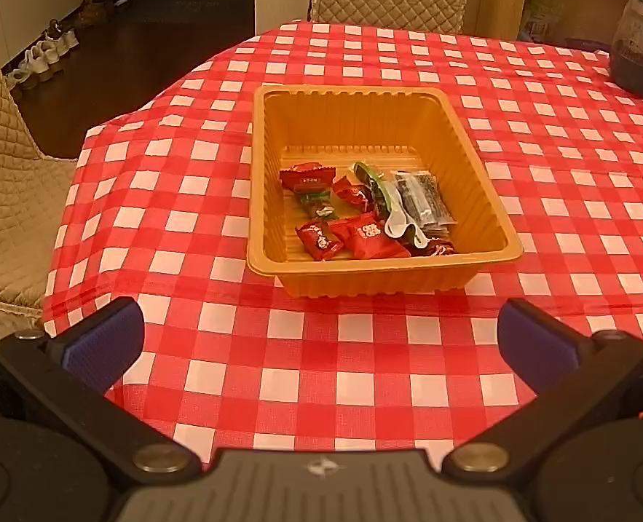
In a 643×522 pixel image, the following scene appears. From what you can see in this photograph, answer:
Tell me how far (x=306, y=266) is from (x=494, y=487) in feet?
1.09

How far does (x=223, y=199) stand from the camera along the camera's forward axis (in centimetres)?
53.3

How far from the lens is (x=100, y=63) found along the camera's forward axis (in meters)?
2.30

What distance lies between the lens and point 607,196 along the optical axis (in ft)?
1.85

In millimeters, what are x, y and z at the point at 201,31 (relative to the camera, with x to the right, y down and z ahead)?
(-632, -1175, 2588)

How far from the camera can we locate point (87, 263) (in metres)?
0.49

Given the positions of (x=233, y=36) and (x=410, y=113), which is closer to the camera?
(x=410, y=113)

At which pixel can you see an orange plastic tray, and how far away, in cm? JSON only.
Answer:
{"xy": [379, 103], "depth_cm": 57.8}

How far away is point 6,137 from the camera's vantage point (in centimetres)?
96.7

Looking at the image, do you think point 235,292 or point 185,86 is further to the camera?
point 185,86

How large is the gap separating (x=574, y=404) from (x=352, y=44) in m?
0.82

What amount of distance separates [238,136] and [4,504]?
0.58 m

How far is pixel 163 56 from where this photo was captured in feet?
7.78

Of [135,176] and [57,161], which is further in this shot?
[57,161]

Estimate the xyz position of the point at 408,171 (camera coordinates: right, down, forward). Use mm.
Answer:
(95, -96, 577)

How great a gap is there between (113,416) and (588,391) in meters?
0.07

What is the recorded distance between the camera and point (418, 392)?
392 millimetres

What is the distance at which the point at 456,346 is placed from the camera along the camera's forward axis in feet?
1.38
